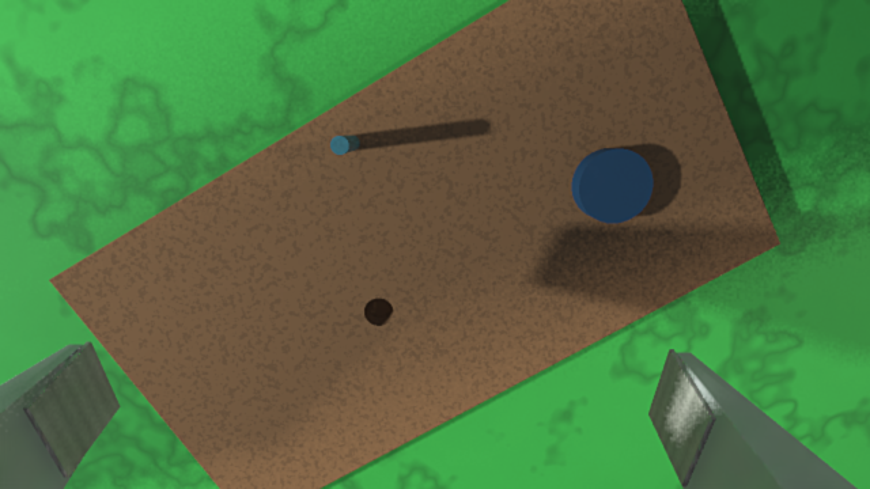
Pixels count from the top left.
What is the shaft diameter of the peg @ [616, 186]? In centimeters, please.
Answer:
2.2
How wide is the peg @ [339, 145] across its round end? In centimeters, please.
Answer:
0.5
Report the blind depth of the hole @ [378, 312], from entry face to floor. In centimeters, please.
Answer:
0.7
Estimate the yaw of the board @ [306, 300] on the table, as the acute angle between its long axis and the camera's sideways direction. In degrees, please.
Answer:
30
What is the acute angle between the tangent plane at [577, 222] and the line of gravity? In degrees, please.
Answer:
90
